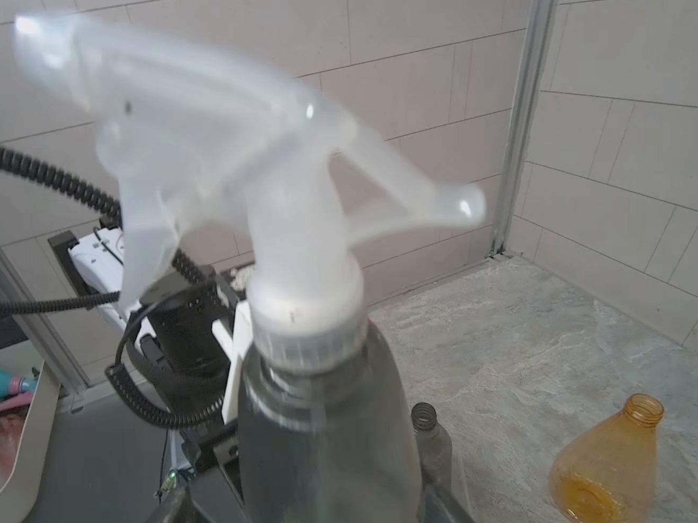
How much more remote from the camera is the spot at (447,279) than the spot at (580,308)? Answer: 11.8 centimetres
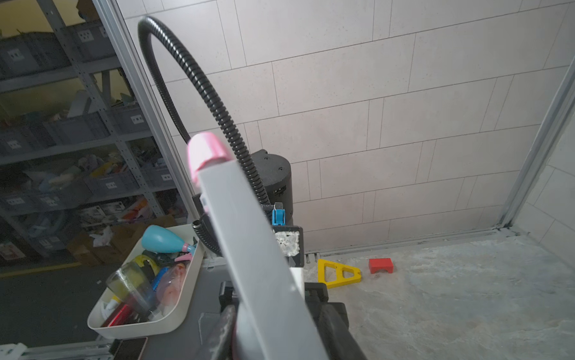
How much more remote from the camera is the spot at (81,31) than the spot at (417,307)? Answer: 80.1 centimetres
